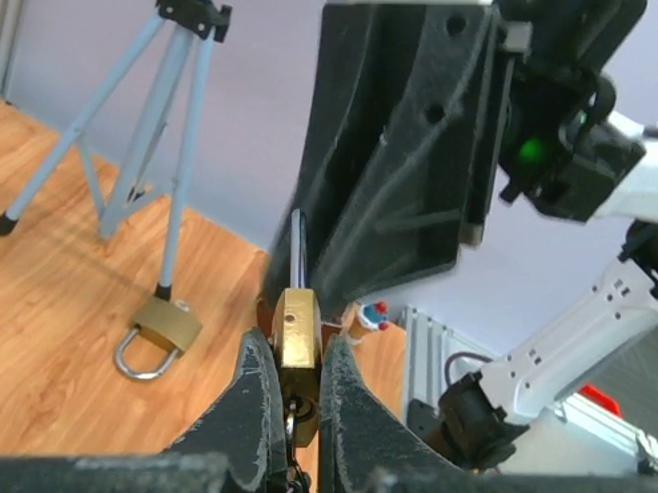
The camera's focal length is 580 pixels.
the brass padlock at pixel (164, 323) - width = 6.5 centimetres
the brass padlock at pixel (164, 323) z distance from camera = 64.6 centimetres
